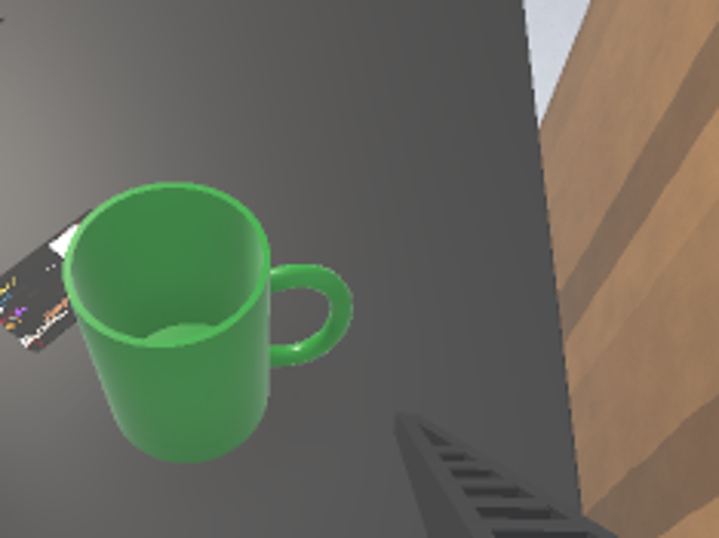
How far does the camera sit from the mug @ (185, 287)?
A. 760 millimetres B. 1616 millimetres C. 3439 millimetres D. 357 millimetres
D
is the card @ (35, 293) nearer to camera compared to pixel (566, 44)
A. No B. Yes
B
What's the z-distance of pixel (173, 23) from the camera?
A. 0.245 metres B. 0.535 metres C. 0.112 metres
B
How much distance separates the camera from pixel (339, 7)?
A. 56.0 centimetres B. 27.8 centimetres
A
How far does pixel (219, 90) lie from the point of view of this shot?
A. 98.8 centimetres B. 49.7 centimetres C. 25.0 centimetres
B
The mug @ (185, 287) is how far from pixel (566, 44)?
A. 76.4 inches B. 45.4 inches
A
